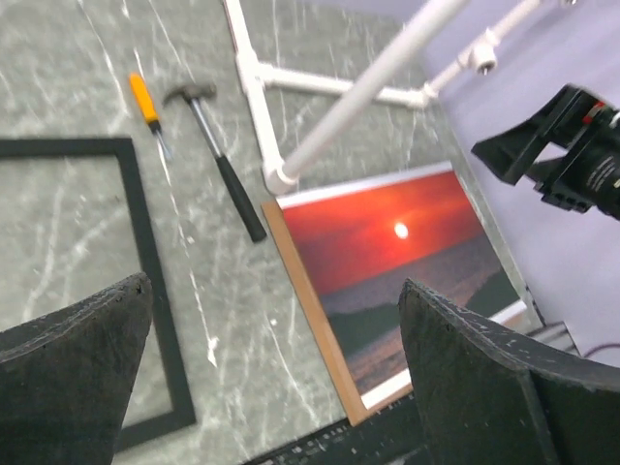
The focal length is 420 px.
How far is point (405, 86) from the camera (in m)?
0.842
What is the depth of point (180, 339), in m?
0.457
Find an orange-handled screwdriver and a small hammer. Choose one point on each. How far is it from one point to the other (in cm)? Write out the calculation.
Orange-handled screwdriver: at (135, 79), depth ≈ 54.3 cm
Small hammer: at (192, 91), depth ≈ 57.6 cm
Gap across the image ≈ 6.7 cm
Depth gap = 57.6 − 54.3 = 3.3 cm
Total distance = √(gap across the image² + depth gap²) = √(6.7² + 3.3²) = 7.5 cm
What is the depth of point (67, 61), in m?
0.524
